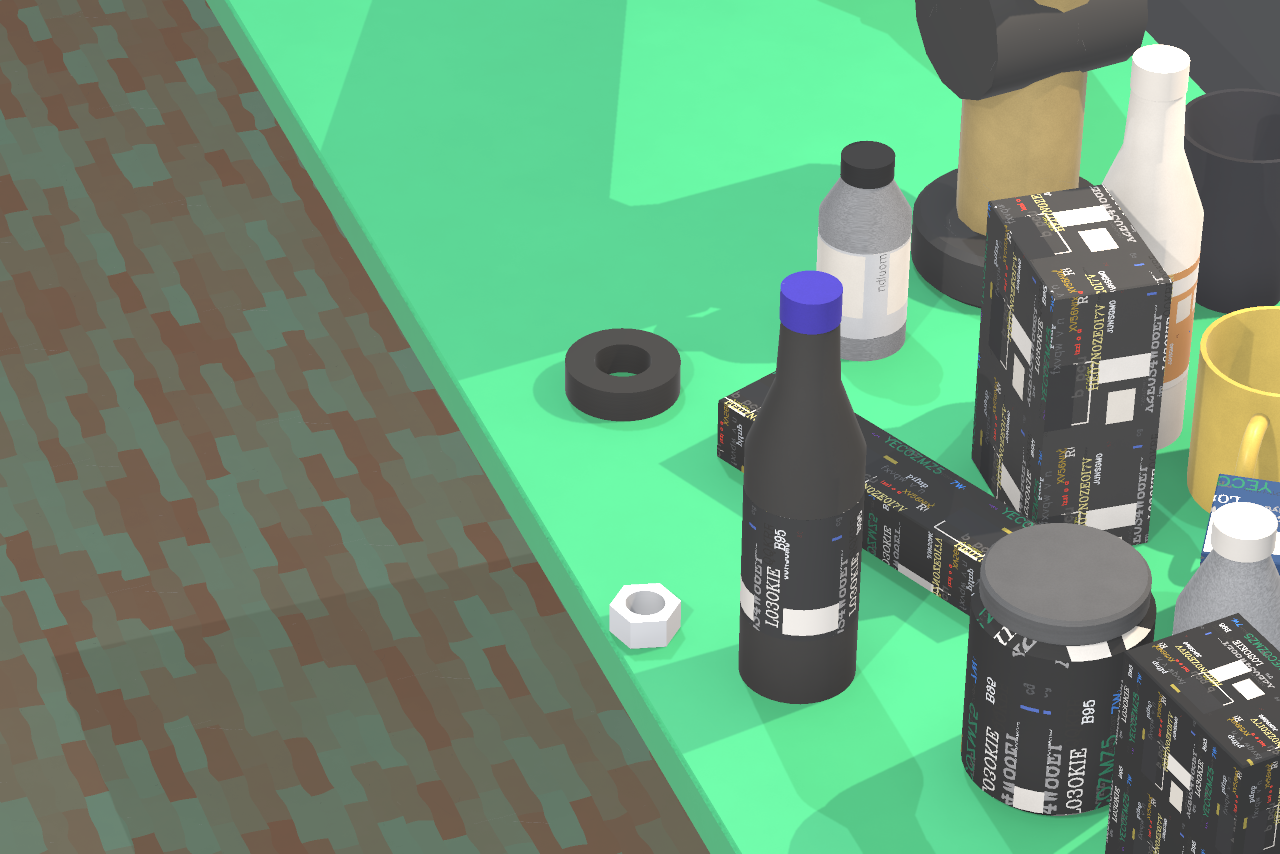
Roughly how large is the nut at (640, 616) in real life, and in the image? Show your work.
Physical span: about 3.6 cm
Edge pixels: (609, 616), (680, 616)
Span in pixels = 680 - 609 = 71 px
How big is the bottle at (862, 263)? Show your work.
Physical span: about 12.7 cm
Edge pixels: (858, 360), (868, 141)
Span in pixels = sqrt((868 - 858)^2 + (360 - 141)^2) = 219 px
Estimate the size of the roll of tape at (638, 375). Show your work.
Physical span: about 6.4 cm
Edge pixels: (565, 375), (680, 375)
Span in pixels = 680 - 565 = 115 px
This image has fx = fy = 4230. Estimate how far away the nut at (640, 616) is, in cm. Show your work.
Depth = focal length * physical span / span in pixels = 4230 * 3.6 / 71 = 214.5 cm
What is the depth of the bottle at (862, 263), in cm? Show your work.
Depth = focal length * physical span / span in pixels = 4230 * 12.7 / 219 = 245.3 cm
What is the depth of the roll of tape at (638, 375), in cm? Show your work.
Depth = focal length * physical span / span in pixels = 4230 * 6.4 / 115 = 235.4 cm
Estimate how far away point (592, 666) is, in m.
3.49
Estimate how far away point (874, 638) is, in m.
2.18
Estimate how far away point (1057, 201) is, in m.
2.21
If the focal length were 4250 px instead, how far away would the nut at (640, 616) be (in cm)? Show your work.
Depth = focal length * physical span / span in pixels = 4250 * 3.6 / 71 = 215.5 cm
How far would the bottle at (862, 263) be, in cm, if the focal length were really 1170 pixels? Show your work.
Depth = focal length * physical span / span in pixels = 1170 * 12.7 / 219 = 67.8 cm
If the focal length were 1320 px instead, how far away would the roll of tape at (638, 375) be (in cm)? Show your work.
Depth = focal length * physical span / span in pixels = 1320 * 6.4 / 115 = 73.5 cm
